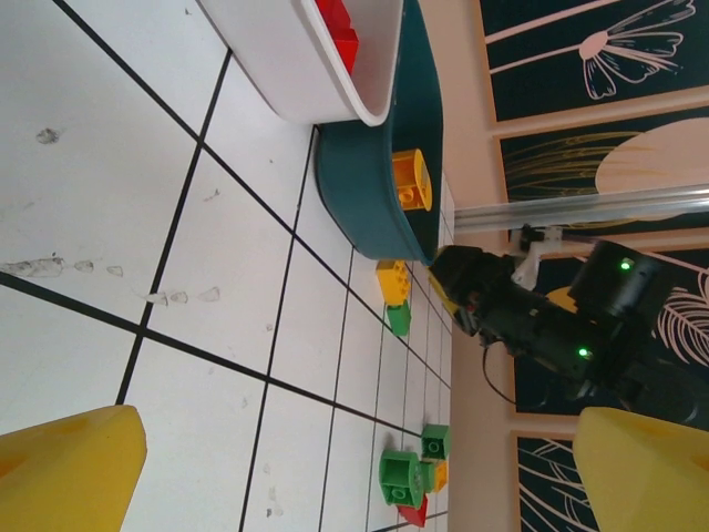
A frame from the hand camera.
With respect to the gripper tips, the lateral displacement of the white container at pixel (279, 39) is 4 centimetres left.
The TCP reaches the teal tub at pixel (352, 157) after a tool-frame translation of 0 centimetres left, 0 centimetres up and 25 centimetres forward.
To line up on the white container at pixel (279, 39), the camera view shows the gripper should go up.
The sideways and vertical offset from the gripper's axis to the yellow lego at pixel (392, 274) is 4 centimetres right and 14 centimetres down.
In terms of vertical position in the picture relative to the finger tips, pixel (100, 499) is further down.
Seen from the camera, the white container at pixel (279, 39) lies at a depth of 23 centimetres.
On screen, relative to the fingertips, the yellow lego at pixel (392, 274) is higher.
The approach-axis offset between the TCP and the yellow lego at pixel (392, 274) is 34 centimetres.
